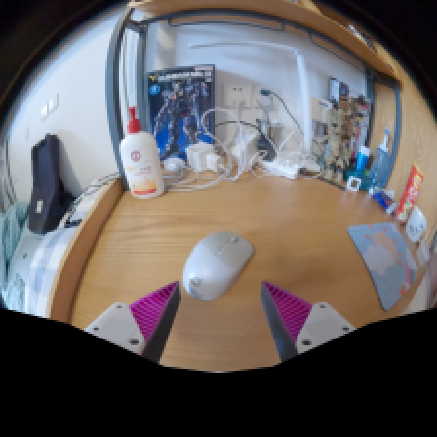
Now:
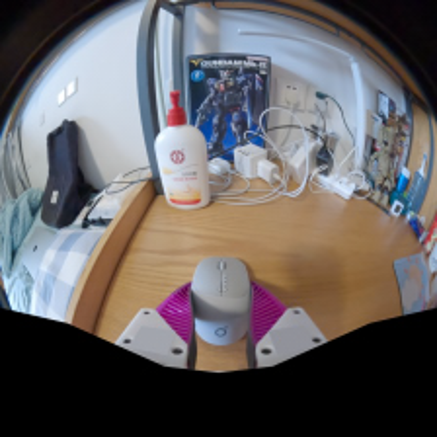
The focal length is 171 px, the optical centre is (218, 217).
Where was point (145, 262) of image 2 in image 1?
[114, 239]
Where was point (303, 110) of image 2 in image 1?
[249, 107]
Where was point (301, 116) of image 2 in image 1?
[246, 112]
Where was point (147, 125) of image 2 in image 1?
[114, 135]
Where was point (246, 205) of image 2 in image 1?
[195, 191]
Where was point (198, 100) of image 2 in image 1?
[155, 110]
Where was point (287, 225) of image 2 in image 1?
[228, 202]
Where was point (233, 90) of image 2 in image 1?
[183, 98]
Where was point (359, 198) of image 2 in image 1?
[308, 178]
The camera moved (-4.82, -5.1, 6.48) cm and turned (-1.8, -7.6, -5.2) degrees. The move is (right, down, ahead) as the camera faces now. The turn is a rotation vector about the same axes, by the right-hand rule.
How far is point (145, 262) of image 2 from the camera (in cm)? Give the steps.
Match in image 1: (114, 239)
Lens distortion: too large to triangulate
Depth by eye ≈ 23.1 cm
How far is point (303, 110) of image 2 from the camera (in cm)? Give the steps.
Match in image 1: (249, 107)
Lens distortion: too large to triangulate
Depth by eye ≈ 35.9 cm
